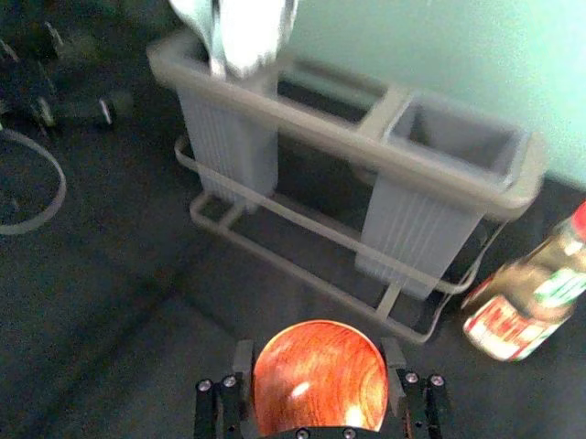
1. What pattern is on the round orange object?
Wood-grain-like streaks
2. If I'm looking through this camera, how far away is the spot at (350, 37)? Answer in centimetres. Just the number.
73.7
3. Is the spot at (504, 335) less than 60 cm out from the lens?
Yep.
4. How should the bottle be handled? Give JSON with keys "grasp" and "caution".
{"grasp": "close gently around the sides of the body", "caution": "keep it upright and avoid squeezing hard or dropping it, as it may be glass"}
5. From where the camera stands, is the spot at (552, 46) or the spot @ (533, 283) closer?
spot @ (533, 283)
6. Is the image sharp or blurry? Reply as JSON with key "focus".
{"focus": "blurry"}
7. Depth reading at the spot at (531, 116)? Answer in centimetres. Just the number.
65.1
